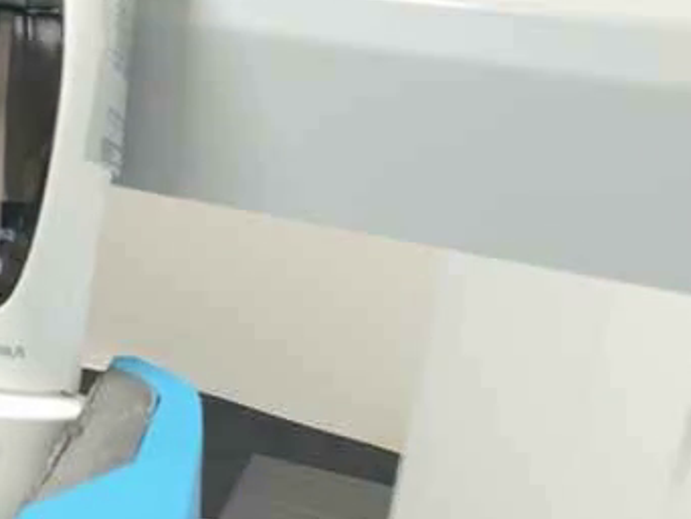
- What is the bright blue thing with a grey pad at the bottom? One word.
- Gripper
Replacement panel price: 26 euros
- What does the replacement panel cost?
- 26 euros
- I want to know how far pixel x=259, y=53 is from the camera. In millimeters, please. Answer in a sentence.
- From where the picture was taken, pixel x=259, y=53 is about 190mm away.
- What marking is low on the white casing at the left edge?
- There is small grey lettering on it, partly cut off and blurry.
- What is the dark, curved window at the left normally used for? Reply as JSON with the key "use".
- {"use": "seeing inside"}
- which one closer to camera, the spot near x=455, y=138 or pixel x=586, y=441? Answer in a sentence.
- The nearer to the camera, of the spot near x=455, y=138 and pixel x=586, y=441, is the spot near x=455, y=138.
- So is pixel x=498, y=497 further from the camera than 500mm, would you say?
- no
